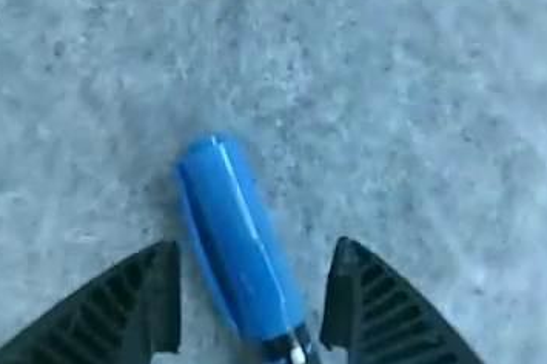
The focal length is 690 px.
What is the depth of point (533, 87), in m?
0.163
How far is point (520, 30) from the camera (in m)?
0.164
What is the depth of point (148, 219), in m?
0.158
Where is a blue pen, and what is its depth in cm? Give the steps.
Location: (238, 252)
Endpoints: (237, 331), (303, 304)
Size in pixels = sqrt((303 - 237)**2 + (331 - 304)**2) = 71 px
Actual size ~ 1.5 cm
Distance from the camera = focal length * actual size / size in pixels = 690 * 1.5 / 71 = 14.6 cm
